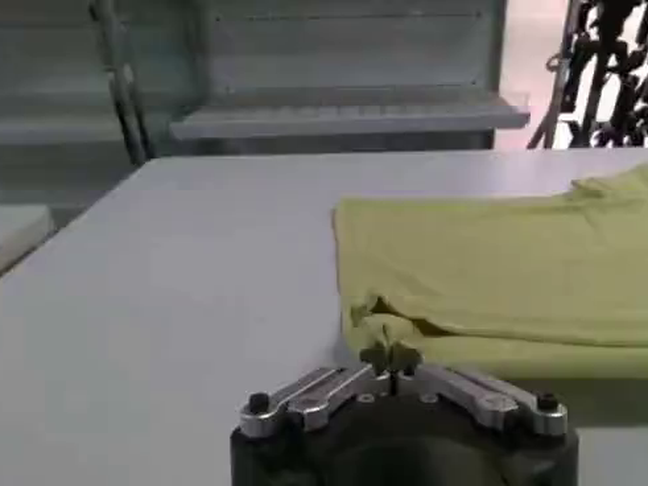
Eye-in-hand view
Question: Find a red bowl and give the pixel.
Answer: Not in the image.

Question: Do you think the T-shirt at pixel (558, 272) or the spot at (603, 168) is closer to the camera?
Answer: T-shirt at pixel (558, 272)

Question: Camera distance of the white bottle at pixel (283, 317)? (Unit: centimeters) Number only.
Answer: White bottle not visible.

